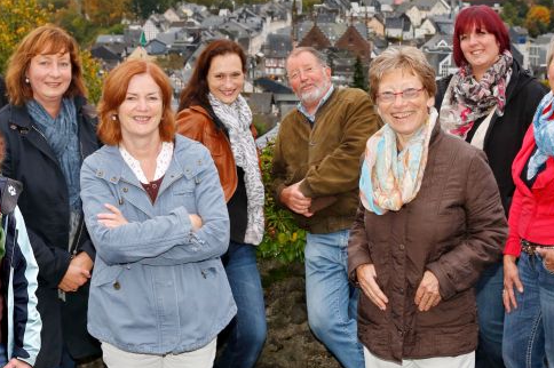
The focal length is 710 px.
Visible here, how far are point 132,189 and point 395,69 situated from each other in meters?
1.24

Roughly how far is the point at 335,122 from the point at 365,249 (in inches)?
32.4

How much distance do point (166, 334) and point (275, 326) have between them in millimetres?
1516

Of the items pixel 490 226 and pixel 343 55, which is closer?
pixel 490 226

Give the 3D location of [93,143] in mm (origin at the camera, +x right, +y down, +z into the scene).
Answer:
(-895, -198, 3453)

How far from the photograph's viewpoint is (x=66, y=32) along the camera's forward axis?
3501mm

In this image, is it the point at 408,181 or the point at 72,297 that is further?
the point at 72,297

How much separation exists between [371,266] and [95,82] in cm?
2698

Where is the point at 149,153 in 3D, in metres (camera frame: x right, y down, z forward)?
(-0.57, -0.14, 3.16)

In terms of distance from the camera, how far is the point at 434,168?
2940 mm

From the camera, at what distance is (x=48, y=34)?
11.1 feet

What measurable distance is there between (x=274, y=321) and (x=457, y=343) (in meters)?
1.65

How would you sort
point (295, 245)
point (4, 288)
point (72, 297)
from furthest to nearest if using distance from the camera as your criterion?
point (295, 245)
point (72, 297)
point (4, 288)

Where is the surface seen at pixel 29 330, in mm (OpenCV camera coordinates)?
(-1024, 607, 2963)

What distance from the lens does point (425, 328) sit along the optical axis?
300 centimetres

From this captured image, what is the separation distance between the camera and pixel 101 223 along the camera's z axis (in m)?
2.95

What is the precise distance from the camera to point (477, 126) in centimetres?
375

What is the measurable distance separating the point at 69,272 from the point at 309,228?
1.25m

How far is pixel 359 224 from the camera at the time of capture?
330cm

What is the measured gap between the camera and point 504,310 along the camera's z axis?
12.2ft

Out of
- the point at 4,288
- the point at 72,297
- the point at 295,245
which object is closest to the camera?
the point at 4,288

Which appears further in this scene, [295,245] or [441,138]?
[295,245]

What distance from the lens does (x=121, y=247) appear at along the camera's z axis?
2.89 meters
